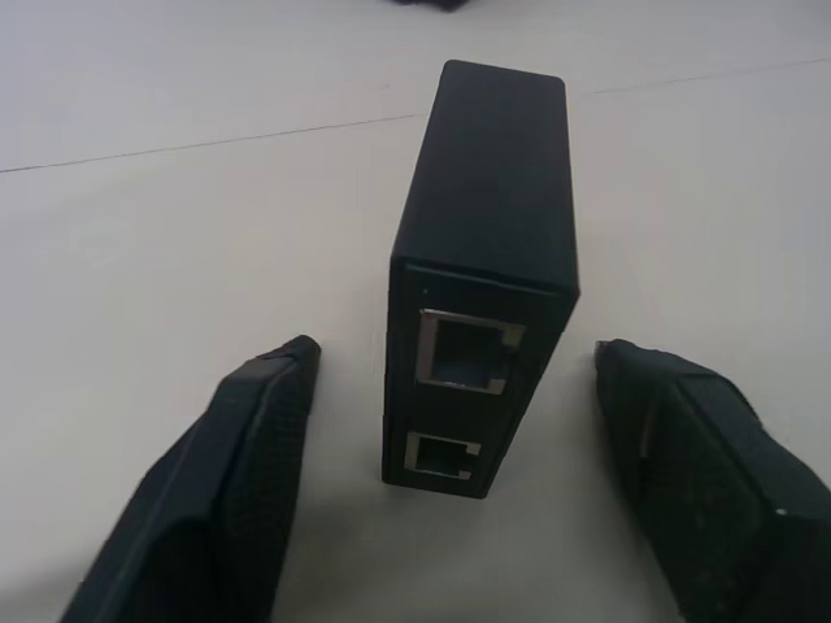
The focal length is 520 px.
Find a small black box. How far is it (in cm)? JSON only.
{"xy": [483, 265], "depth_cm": 5.9}
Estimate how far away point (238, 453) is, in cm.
6.1
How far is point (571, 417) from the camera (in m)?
0.10
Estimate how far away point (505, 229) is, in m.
0.06
